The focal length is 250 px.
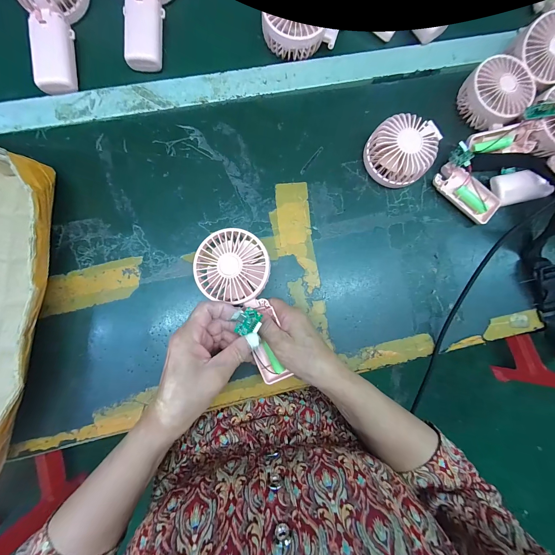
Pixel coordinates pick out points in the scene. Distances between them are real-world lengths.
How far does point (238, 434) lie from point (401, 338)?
0.782 feet

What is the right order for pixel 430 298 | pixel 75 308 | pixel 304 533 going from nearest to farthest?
pixel 304 533
pixel 75 308
pixel 430 298

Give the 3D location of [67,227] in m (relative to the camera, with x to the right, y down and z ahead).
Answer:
(-0.266, -0.063, 0.320)

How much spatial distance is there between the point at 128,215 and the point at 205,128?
6.20 inches

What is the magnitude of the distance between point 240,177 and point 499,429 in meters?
1.764

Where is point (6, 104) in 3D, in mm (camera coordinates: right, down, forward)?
(-350, -223, 327)

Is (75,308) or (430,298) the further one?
(430,298)

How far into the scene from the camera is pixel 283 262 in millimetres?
338

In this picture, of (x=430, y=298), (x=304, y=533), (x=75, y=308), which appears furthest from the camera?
(x=430, y=298)

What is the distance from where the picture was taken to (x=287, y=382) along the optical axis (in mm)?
324

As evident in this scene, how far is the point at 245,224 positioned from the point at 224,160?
93mm

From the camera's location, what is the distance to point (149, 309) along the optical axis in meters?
0.322

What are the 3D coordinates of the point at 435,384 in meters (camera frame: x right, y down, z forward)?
(0.918, 0.620, 1.475)

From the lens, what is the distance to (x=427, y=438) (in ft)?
0.888

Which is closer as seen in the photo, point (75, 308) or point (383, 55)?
point (75, 308)

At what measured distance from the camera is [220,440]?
0.992 ft

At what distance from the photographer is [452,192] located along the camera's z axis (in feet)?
1.199

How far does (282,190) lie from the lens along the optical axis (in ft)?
1.141

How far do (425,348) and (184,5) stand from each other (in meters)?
0.595

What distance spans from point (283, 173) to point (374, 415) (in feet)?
1.025

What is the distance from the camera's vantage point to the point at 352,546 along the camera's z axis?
17.6 centimetres

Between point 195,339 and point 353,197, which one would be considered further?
point 353,197

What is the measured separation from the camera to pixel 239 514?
0.649 ft
